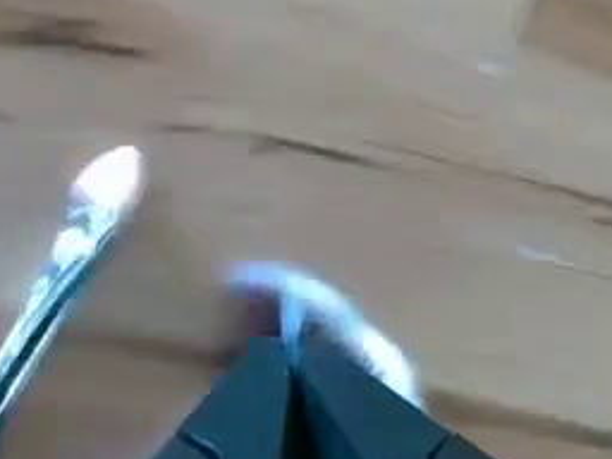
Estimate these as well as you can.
**Tell me how far into the scene the pale tuft near (108, 180) sits, measured from the camera.**
~0.108 m

**Could you estimate how far point (266, 56) is from the camera?**
~0.113 m

**What's the depth of point (297, 321) in this frame?**
~0.118 m

**does point (292, 326) exceed 0.15 m in distance from the camera
Reply YES or NO.**
NO

